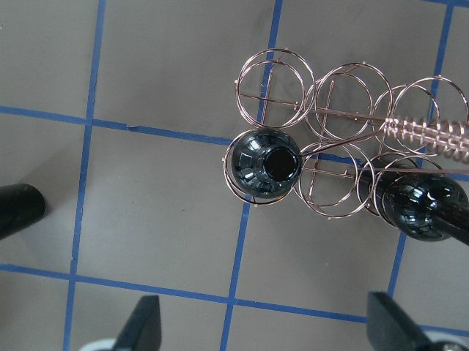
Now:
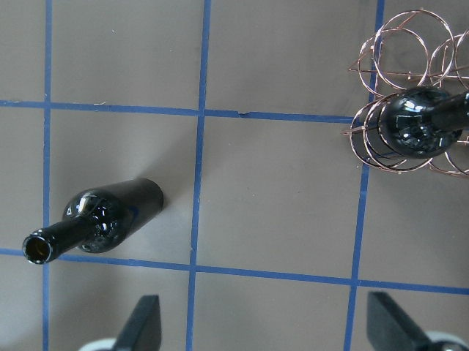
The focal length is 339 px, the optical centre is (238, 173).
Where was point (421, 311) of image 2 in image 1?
[293, 332]
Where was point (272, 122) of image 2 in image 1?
[161, 138]
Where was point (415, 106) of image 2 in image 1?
[258, 147]
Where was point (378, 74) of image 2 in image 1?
[266, 102]
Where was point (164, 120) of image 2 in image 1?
[50, 125]
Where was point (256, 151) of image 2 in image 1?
[143, 165]
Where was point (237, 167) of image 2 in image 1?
[123, 180]
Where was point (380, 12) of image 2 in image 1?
[273, 41]
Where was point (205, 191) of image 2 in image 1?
[89, 202]
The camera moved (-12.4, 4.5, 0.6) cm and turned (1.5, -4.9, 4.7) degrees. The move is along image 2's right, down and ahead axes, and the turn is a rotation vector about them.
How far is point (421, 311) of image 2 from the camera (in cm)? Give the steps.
Match in image 1: (293, 332)
Lens distortion: small
Corrected for the turn = (293, 332) rotated by (-1.5, 4.9, -4.7) degrees = (338, 340)
Parallax in x = 338 - 421 = -83 px
Pixels from centre = 338 - 238 = 100 px
Depth = (focal length · move right - pixels from centre · move ahead) / parallax = (339 · (-12.4) - 100 · 0.6) / (-83) = (-4203.6 - 60) / (-83) = -4263.6 / (-83) = 51.4 cm
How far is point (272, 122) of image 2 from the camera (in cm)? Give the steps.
Match in image 1: (161, 138)
Lens distortion: small
Corrected for the turn = (161, 138) rotated by (-1.5, 4.9, -4.7) degrees = (189, 153)
Parallax in x = 189 - 272 = -83 px
Pixels from centre = 189 - 238 = -49 px
Depth = (focal length · move right - pixels from centre · move ahead) / parallax = (339 · (-12.4) - (-49) · 0.6) / (-83) = (-4203.6 - (-29.4)) / (-83) = -4174.2 / (-83) = 50.3 cm
